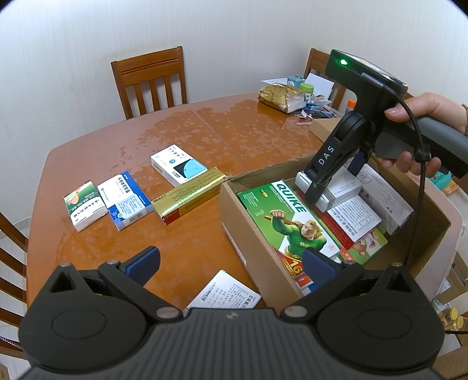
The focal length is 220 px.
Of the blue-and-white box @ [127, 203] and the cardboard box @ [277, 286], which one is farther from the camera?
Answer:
the blue-and-white box
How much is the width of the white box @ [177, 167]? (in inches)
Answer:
approx. 2.5 in
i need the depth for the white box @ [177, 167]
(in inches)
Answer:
approx. 14.8 in
